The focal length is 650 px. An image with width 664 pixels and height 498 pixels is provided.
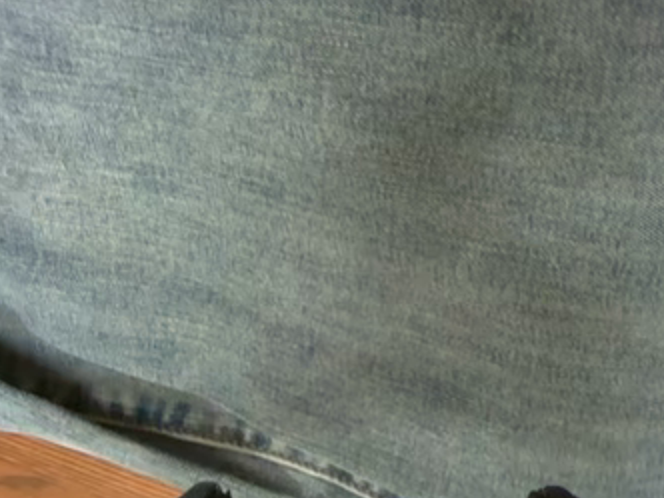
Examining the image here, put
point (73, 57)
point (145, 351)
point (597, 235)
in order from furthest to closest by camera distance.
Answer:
point (145, 351) > point (73, 57) > point (597, 235)

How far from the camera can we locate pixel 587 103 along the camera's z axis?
155 millimetres

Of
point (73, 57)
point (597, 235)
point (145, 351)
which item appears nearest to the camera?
point (597, 235)

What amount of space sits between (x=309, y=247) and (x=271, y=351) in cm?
4.0

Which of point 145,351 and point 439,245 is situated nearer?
point 439,245

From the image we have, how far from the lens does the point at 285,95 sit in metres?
0.175

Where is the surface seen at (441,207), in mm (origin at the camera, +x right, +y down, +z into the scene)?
(30, -11, 174)

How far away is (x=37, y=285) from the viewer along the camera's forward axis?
8.70 inches

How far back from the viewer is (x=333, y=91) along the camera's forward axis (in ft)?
0.561

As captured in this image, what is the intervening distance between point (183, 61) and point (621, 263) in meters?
0.128

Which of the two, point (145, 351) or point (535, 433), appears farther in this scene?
point (145, 351)

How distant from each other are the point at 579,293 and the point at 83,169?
0.147 metres

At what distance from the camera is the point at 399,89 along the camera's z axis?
0.544 feet

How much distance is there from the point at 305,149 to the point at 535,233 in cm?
6.6

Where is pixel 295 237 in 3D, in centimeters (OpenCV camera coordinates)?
(-1.0, -0.3, 18.9)

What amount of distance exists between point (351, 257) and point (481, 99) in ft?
0.186

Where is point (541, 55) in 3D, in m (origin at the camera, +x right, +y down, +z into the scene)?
(0.050, -0.046, 0.153)

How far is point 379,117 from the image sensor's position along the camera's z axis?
0.557ft

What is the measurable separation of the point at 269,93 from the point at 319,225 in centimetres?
3.8

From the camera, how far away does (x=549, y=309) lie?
17.6cm

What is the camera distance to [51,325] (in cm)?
22.7

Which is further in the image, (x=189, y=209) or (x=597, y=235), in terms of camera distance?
(x=189, y=209)

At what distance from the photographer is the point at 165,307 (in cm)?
21.2
